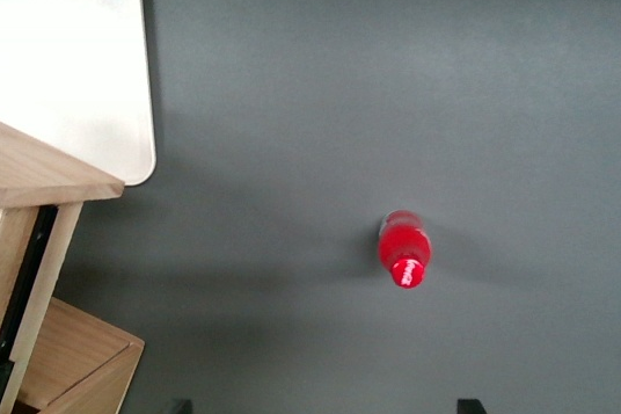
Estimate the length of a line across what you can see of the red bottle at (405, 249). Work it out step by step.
True size ~ 4.9 cm
Opposite edges: (379, 249), (430, 249)
Apparent size = 430 - 379 = 51 px
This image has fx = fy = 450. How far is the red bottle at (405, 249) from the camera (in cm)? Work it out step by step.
Depth = focal length * true size / apparent size = 450 * 4.9 / 51 = 43.2 cm
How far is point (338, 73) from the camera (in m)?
0.515
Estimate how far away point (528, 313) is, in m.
0.567
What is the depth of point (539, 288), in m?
0.558
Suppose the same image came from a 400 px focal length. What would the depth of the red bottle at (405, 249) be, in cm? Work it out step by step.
Depth = focal length * true size / apparent size = 400 * 4.9 / 51 = 38.4 cm
